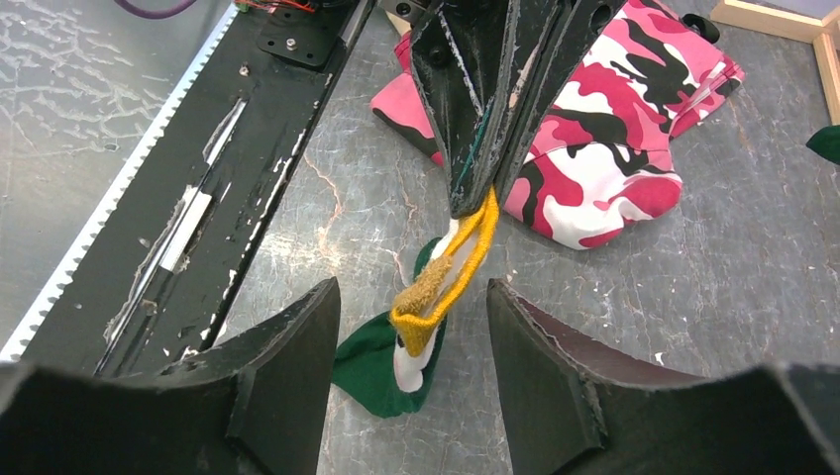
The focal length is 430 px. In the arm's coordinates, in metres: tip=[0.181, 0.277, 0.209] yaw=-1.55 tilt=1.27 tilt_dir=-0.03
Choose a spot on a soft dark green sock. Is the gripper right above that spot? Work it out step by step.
Soft dark green sock: pixel (363, 368)
Spot straight below the gripper: (413, 287)
Gap right in the image ≈ -0.010 m
Gap up in the image ≈ -0.012 m
Image right, in the arm's axes = (cos(yaw), sin(yaw)) = (cos(-1.55), sin(-1.55)) = (0.021, -1.000)
Image up, in the arm's axes = (-sin(yaw), cos(yaw)) = (1.000, 0.021)
Move = gap right × image right + gap up × image up = -0.010 × (0.021, -1.000) + (-0.012) × (1.000, 0.021) = (-0.012, 0.010) m
Goal = tip + move = (0.181, 0.277) + (-0.012, 0.010) = (0.169, 0.287) m
Length of the move = √((-0.012)² + 0.010²) = 0.016 m
Lined up (within 0.02 m)? 0.016 < 0.02, so yes
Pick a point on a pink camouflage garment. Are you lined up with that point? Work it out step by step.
Pink camouflage garment: pixel (599, 182)
Spot straight below the gripper: (413, 287)
Gap right in the image ≈ 0.191 m
Gap up in the image ≈ 0.147 m
Image right, in the arm's axes = (cos(yaw), sin(yaw)) = (cos(-1.55), sin(-1.55)) = (0.021, -1.000)
Image up, in the arm's axes = (-sin(yaw), cos(yaw)) = (1.000, 0.021)
Move = gap right × image right + gap up × image up = 0.191 × (0.021, -1.000) + 0.147 × (1.000, 0.021) = (0.151, -0.188) m
Goal = tip + move = (0.181, 0.277) + (0.151, -0.188) = (0.332, 0.089) m
Length of the move = √(0.151² + (-0.188)²) = 0.241 m
Lined up (within 0.02 m)? 0.241 ≥ 0.02, so no
